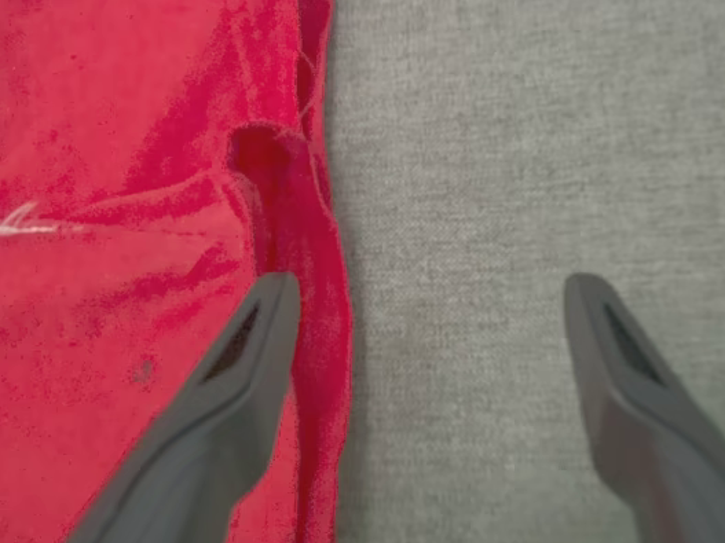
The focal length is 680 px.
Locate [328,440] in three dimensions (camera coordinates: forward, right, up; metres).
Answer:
(0.136, -0.007, -0.033)

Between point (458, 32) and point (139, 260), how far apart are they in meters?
0.093

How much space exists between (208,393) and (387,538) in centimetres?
6.8

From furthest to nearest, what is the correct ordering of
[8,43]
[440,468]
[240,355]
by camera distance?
[8,43] > [440,468] > [240,355]

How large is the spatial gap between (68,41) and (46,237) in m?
0.064

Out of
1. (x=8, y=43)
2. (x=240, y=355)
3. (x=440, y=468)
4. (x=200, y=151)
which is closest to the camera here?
(x=240, y=355)

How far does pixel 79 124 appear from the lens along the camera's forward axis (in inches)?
7.12

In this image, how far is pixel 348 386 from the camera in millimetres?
140

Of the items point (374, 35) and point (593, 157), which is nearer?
point (593, 157)

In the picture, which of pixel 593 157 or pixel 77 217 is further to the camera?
pixel 77 217

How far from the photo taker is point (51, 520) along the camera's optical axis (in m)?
0.148

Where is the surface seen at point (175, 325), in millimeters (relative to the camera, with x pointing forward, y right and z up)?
(153, -41, -12)

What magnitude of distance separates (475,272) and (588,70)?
55mm

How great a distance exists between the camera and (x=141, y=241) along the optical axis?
0.157m

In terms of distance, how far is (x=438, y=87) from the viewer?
159 mm

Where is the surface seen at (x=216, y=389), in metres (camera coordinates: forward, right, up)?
(0.084, -0.017, -0.014)

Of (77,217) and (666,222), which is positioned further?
(77,217)

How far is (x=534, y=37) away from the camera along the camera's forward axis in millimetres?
157

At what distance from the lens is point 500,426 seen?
0.440 ft

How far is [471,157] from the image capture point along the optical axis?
15.1 centimetres

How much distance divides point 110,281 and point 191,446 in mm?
91

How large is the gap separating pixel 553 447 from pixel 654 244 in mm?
47

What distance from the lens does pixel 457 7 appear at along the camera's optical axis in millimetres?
165
